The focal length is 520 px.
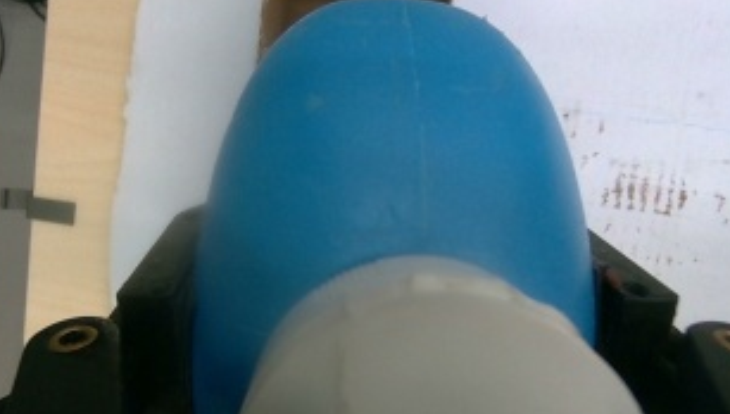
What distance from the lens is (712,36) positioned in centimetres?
45.2

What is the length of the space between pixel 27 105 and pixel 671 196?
3.943ft

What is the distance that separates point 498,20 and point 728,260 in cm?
28.9

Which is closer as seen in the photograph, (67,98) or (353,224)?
(353,224)

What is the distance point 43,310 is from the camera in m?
0.456

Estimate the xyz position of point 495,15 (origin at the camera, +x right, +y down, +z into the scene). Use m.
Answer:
(0.106, -0.158, 0.436)

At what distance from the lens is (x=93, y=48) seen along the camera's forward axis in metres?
0.430

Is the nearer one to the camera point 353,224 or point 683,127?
point 353,224

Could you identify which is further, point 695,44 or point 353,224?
point 695,44

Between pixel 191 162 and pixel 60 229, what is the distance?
141mm

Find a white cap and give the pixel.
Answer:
[441, 384]

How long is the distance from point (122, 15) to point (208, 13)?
77mm

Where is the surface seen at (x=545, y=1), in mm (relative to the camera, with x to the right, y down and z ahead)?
(147, -170, 438)

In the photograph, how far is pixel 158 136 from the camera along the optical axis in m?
0.435

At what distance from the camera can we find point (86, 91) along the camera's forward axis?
1.422ft

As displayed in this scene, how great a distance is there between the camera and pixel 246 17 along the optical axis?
0.428 meters

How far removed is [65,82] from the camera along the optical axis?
432 millimetres

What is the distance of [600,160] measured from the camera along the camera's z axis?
45.7cm
